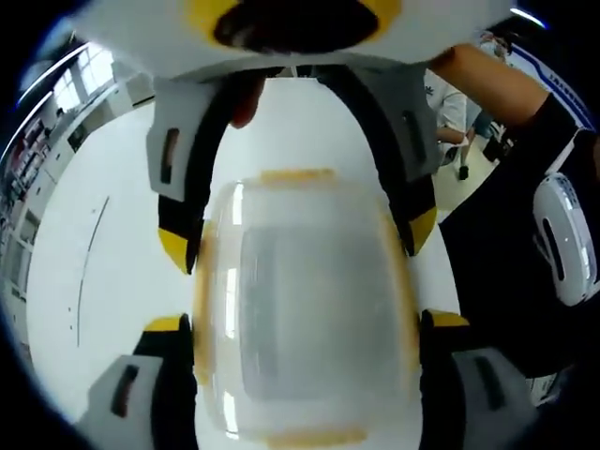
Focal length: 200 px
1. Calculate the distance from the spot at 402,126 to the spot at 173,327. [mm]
148 millimeters
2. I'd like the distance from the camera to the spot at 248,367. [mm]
148 millimeters
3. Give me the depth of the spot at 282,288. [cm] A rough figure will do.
19 centimeters
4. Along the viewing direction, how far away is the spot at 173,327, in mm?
75 millimeters
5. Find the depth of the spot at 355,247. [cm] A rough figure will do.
22 centimeters
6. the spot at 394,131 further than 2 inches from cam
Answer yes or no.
yes
